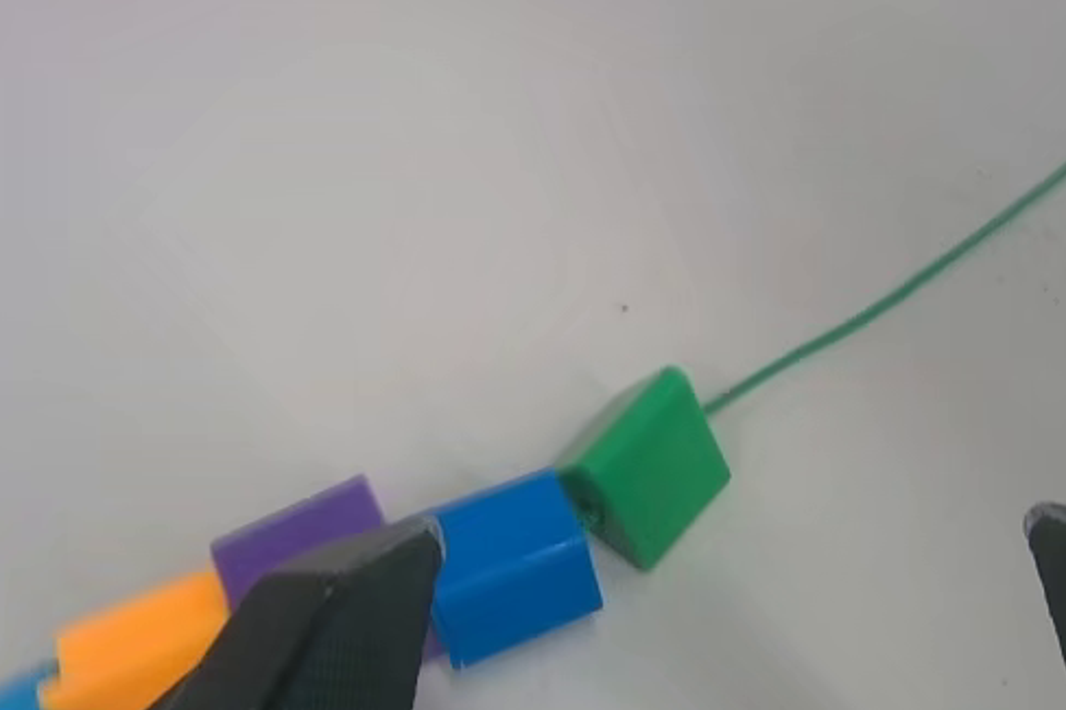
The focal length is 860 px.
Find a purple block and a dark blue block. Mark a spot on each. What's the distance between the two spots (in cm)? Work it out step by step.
Purple block: at (337, 512), depth ≈ 15.0 cm
Dark blue block: at (516, 577), depth ≈ 14.9 cm
Offset in the image plane ≈ 3.3 cm
Depth offset = 15.0 − 14.9 = 0.1 cm
Straight-line distance = √(offset in the image plane² + depth offset²) = √(3.3² + 0.1²) = 3.3 cm
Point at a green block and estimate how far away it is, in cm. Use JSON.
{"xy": [643, 472], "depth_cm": 17.0}
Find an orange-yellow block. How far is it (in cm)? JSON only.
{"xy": [123, 658], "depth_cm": 13.3}
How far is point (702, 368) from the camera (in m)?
0.21
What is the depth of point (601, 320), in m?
0.22
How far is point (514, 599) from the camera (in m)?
0.15
